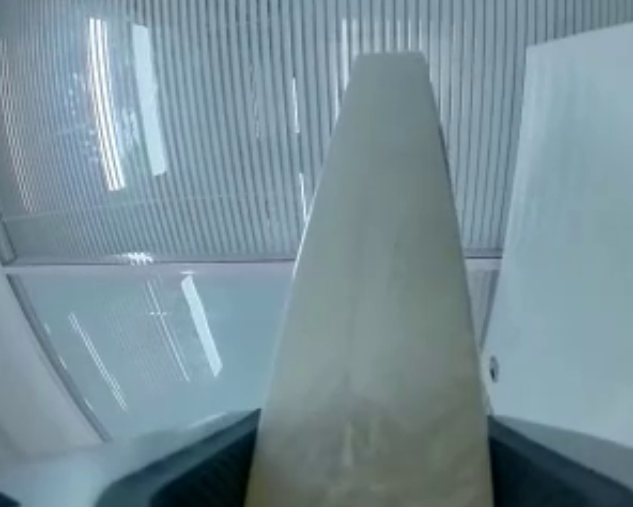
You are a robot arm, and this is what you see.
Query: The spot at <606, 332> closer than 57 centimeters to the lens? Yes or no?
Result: Yes.
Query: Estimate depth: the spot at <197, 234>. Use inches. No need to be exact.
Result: It's 31 inches away.
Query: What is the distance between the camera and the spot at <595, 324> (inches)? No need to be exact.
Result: Roughly 12 inches.
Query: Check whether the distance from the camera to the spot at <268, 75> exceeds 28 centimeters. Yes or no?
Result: Yes.
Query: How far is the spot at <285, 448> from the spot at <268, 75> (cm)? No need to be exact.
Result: Close to 67 centimeters.
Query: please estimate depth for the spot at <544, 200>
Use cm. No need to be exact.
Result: About 44 centimeters.
